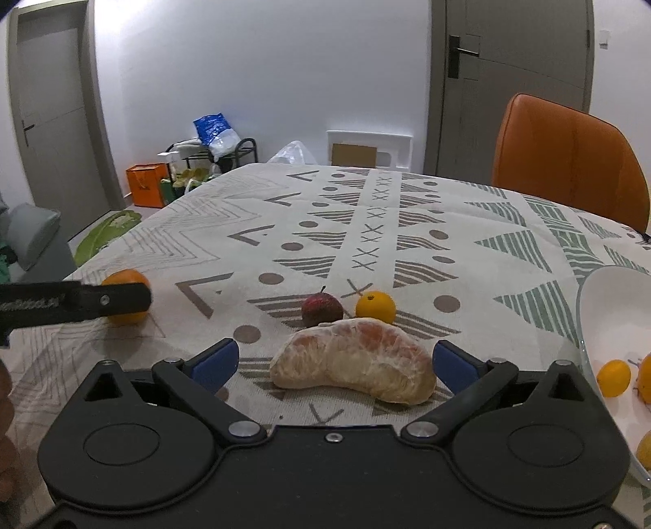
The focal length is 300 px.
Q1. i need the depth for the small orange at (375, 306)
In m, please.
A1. 0.182 meters

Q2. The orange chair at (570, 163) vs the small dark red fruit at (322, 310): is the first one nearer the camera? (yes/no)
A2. No

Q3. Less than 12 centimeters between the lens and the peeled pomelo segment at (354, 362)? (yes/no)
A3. No

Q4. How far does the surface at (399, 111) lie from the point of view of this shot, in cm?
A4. 142.7 centimeters

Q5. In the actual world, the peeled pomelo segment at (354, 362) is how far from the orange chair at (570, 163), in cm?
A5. 72.6 centimeters

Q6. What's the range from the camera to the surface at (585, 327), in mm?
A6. 132 millimeters

